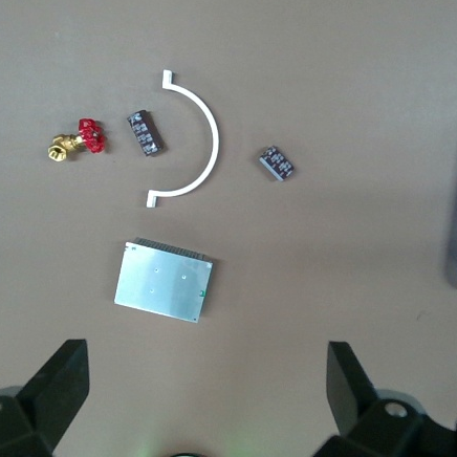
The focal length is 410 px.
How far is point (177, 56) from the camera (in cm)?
58.4
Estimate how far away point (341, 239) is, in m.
0.630
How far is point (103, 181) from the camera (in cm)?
61.5
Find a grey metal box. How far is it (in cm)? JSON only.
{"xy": [162, 279], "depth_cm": 60.3}
